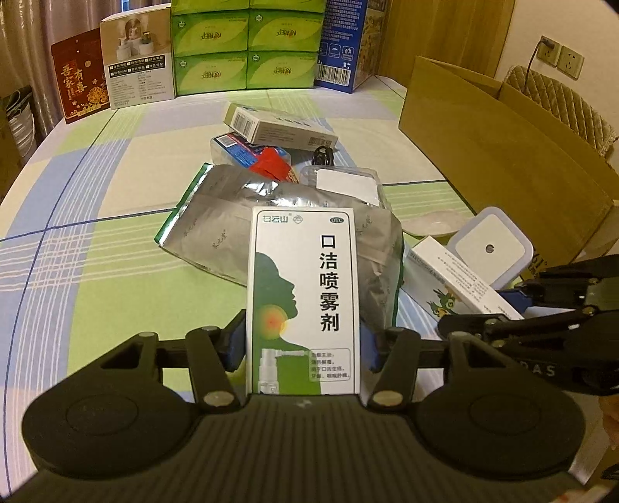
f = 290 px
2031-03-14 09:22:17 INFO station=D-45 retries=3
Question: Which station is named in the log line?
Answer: The station is D-45.

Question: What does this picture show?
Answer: A black gripper is at a white box with a green face profile, over a checked tablecloth with packets and boxes on it.

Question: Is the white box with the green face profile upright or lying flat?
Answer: Upright

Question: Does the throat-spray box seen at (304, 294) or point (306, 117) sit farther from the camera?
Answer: point (306, 117)

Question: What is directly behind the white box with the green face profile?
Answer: A crinkled silver packet is directly behind it.

